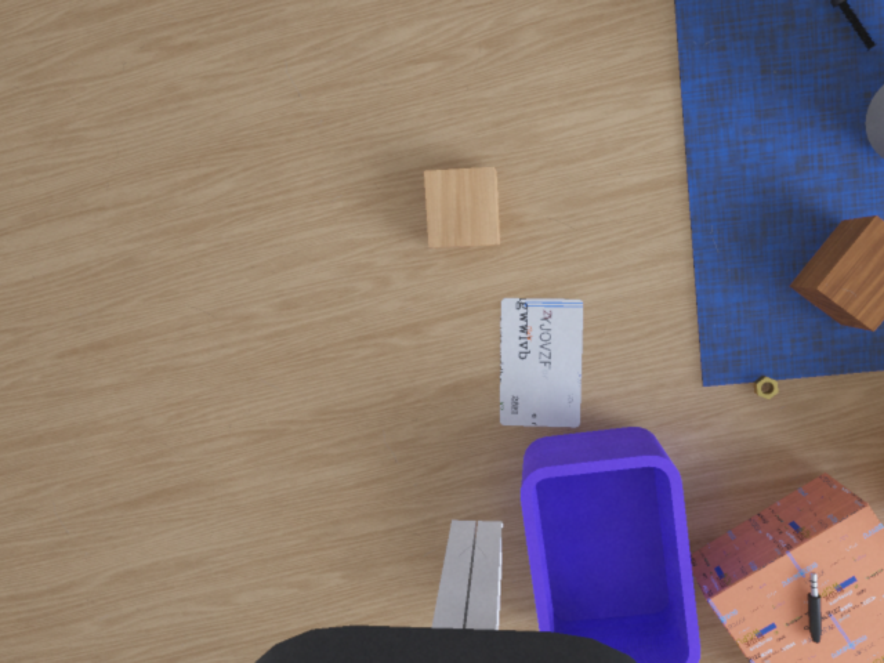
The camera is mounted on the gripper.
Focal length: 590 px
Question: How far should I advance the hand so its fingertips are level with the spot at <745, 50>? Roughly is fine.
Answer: Around 10in forward.

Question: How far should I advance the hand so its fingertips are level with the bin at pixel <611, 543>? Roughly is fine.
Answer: Around 8in forward.

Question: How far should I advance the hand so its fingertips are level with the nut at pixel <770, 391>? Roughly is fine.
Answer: Around 8in forward.

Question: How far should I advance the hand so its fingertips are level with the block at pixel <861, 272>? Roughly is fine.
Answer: Around 7in forward.

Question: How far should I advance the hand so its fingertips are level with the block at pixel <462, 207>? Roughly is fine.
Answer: Around 9in forward.

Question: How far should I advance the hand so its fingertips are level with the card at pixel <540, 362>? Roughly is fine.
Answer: Around 9in forward.

